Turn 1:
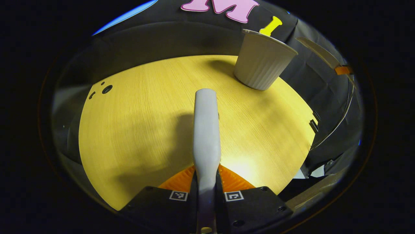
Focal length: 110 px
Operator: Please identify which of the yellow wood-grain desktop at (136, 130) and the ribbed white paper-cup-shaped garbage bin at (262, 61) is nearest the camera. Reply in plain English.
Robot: Going with the yellow wood-grain desktop.
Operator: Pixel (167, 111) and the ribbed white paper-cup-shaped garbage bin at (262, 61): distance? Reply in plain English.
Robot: It comes to 32.9cm.
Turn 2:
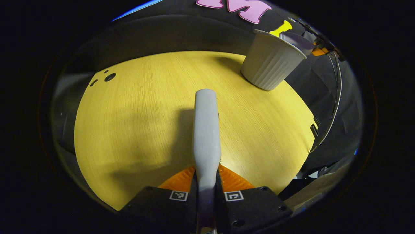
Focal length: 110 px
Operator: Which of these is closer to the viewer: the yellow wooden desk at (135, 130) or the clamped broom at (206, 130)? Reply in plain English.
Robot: Looks like the clamped broom.
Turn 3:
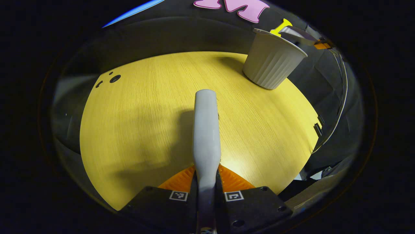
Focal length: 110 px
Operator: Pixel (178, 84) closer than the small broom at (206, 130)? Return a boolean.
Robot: False
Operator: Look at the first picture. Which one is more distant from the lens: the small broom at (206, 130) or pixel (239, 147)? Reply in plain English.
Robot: Pixel (239, 147) is more distant.
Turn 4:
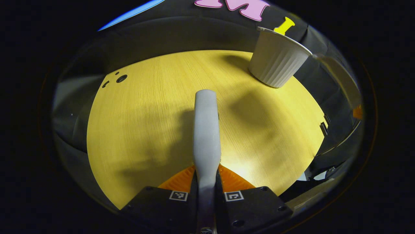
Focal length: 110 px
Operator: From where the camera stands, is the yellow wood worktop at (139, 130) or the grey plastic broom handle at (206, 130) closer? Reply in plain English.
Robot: It's the grey plastic broom handle.
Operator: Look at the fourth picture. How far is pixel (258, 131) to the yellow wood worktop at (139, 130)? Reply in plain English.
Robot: I get 28.7cm.
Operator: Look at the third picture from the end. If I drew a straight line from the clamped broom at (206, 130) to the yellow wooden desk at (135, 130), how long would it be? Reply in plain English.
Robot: Estimated: 15.8cm.
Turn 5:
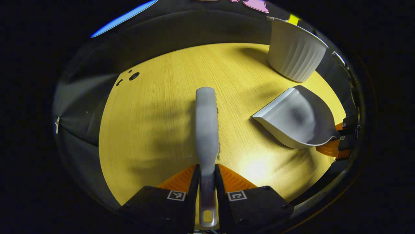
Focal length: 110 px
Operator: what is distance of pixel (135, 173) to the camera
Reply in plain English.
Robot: It's 15.4cm away.
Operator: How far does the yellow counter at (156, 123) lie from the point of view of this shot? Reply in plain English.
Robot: Depth: 20.3cm.
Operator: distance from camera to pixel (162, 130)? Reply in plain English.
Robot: Depth: 19.5cm.
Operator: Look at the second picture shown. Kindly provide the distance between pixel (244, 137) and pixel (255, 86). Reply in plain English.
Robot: Approximately 24.4cm.
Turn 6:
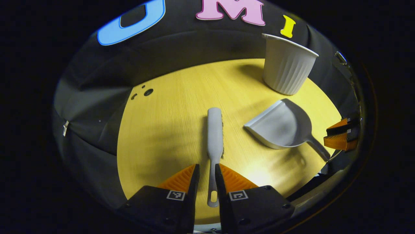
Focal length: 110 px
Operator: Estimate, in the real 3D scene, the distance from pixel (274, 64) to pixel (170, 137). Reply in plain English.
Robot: It's about 42.0cm.
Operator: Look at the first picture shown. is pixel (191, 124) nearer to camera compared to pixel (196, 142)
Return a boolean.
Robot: False
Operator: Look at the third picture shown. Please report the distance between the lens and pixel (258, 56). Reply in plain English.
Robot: Roughly 25.5cm.
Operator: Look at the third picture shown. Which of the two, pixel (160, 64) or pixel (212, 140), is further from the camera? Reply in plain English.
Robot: Pixel (160, 64) is further away.
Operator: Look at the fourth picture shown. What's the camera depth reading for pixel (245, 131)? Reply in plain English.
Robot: The camera is 23.0cm from pixel (245, 131).
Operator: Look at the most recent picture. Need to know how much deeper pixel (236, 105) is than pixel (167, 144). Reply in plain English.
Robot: 5.3cm more distance.
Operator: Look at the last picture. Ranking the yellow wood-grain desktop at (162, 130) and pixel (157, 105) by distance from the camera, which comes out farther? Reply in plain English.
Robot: Farther: pixel (157, 105)
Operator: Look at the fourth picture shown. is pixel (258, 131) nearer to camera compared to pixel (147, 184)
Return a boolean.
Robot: False
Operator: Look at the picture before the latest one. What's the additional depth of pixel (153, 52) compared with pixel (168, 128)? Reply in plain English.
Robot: Depth difference is 9.9cm.
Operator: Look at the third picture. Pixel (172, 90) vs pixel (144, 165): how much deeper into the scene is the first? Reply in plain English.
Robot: 9.8cm, approximately.
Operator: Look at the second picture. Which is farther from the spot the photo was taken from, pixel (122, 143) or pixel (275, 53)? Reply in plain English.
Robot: Probably pixel (275, 53).
